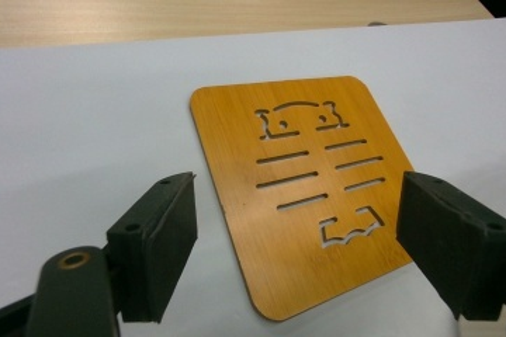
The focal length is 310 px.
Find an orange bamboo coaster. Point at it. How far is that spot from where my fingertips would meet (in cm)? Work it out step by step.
Where the fingertips would meet: pixel (299, 188), depth ≈ 11.4 cm
Orange bamboo coaster: pixel (307, 195), depth ≈ 18.0 cm
Ahead = object depth - fingertip depth = 18.0 - 11.4 = 6.6 cm
Right of the fingertips ≈ 1.0 cm
Down from the fingertips ≈ 0.9 cm
Total distance = sqrt(ahead^2 + right^2 + down^2) = sqrt(6.6^2 + 1.0^2 + 0.9^2) = 6.7 cm
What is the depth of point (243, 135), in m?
0.186
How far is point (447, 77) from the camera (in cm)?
29.4
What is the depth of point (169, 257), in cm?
7.8
